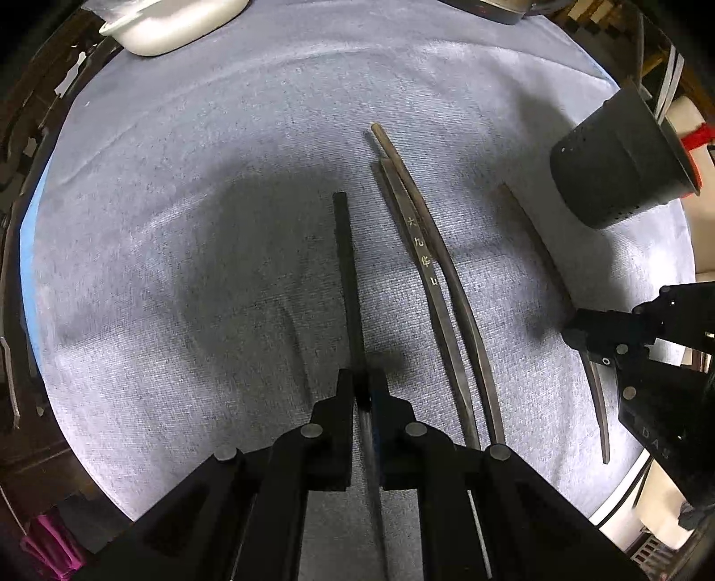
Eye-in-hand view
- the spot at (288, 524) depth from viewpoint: 4.3 centimeters.
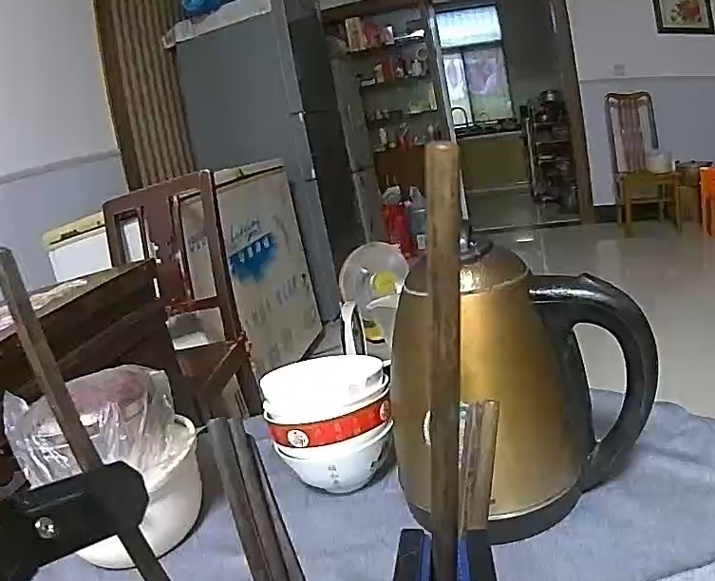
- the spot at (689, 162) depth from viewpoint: 390.6 centimeters.
